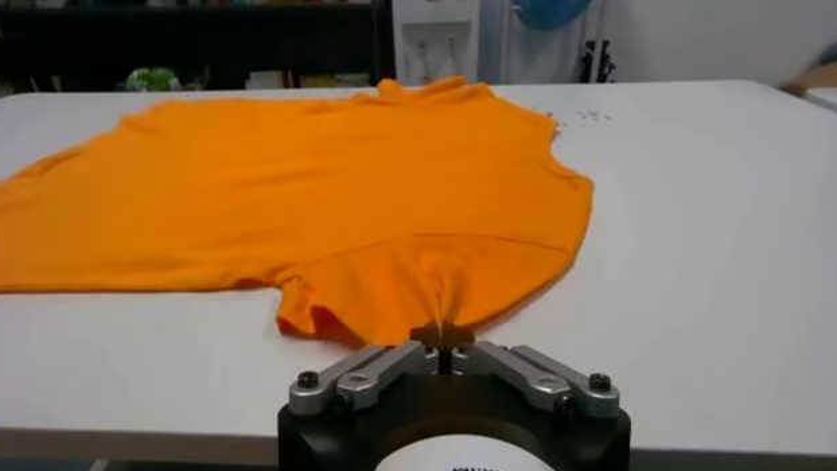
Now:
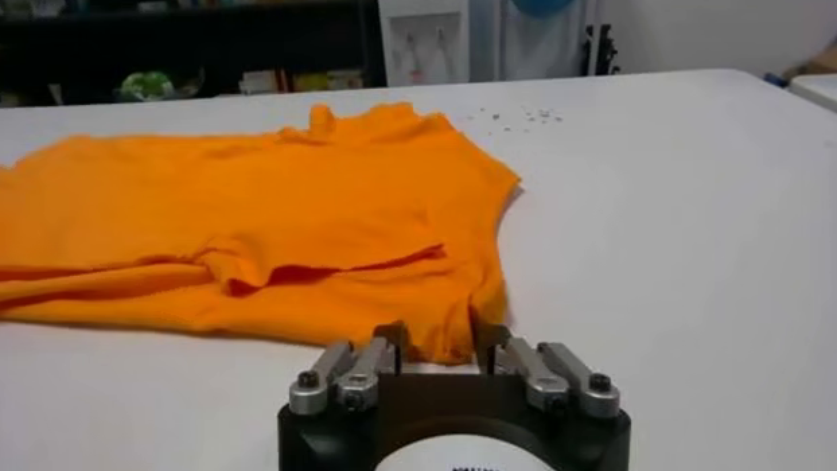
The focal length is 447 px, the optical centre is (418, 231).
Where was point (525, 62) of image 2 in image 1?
[526, 73]
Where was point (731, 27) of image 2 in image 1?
[720, 48]
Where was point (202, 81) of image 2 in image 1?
[207, 79]
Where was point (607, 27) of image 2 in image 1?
[606, 43]
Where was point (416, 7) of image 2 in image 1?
[429, 15]
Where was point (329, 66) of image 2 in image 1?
[335, 69]
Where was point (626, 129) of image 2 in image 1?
[669, 128]
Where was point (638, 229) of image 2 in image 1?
[706, 206]
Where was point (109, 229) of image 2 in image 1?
[220, 198]
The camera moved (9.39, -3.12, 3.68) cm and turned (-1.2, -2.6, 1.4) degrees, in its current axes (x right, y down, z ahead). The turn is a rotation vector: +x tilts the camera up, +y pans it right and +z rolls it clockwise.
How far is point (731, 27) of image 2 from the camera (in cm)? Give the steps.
Same point in image 1: (720, 48)
Lens distortion: small
With the camera's turn undone = (720, 48) rotated by (1.2, 2.6, -1.4) degrees = (749, 23)
Disparity in x = 749 - 731 = 18 px
Pixels from centre = 749 - 418 = 331 px
Depth = (focal length · move right - pixels from centre · move ahead) / disparity = (447 · 9.39 - 331 · 3.68) / 18 = (4197.33 - 1218.08) / 18 = 2979.25 / 18 = 165.5 cm
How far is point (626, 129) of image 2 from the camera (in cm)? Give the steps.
Same point in image 1: (669, 128)
Lens distortion: small
With the camera's turn undone = (669, 128) rotated by (1.2, 2.6, -1.4) degrees = (695, 109)
Disparity in x = 695 - 626 = 69 px
Pixels from centre = 695 - 418 = 277 px
Depth = (focal length · move right - pixels from centre · move ahead) / disparity = (447 · 9.39 - 277 · 3.68) / 69 = (4197.33 - 1019.36) / 69 = 3177.97 / 69 = 46.1 cm
